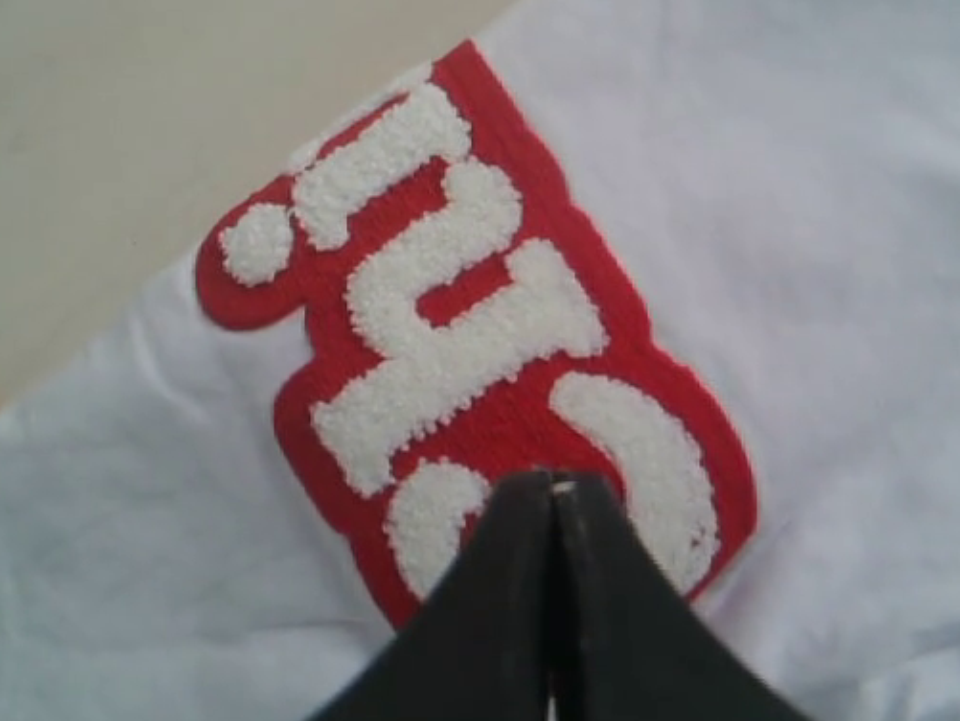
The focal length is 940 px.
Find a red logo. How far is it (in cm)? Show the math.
Location: (476, 315)
Edge pixels: (312, 499), (634, 284)
Size in pixels = √((634 - 312)² + (499 - 284)²) = 387 px
True size ≈ 8.5 cm
Depth = focal length × true size / size in pixels = 940 × 8.5 / 387 = 20.6 cm
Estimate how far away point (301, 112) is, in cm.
27.1
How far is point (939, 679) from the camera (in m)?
0.193
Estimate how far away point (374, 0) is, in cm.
27.6
